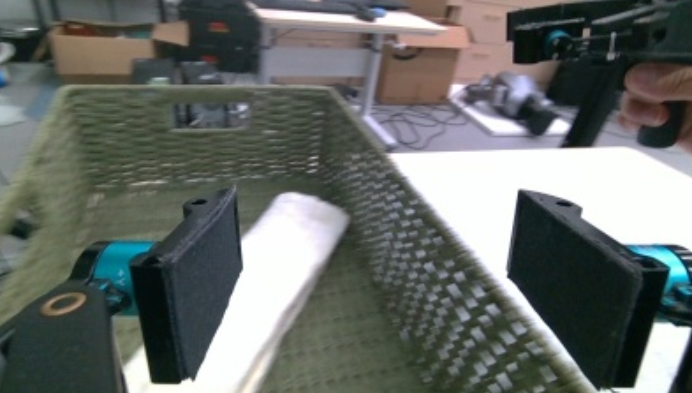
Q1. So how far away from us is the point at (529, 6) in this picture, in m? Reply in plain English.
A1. Along the camera's viewing axis, the point at (529, 6) is 2.85 m out.

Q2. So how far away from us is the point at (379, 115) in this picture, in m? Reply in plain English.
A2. Along the camera's viewing axis, the point at (379, 115) is 2.44 m out.

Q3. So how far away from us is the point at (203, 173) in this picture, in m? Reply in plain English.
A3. Along the camera's viewing axis, the point at (203, 173) is 0.43 m out.

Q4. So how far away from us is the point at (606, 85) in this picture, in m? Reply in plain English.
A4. Along the camera's viewing axis, the point at (606, 85) is 1.37 m out.

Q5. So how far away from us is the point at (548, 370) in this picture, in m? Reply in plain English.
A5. Along the camera's viewing axis, the point at (548, 370) is 0.17 m out.

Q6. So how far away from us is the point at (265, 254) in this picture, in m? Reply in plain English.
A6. Along the camera's viewing axis, the point at (265, 254) is 0.33 m out.

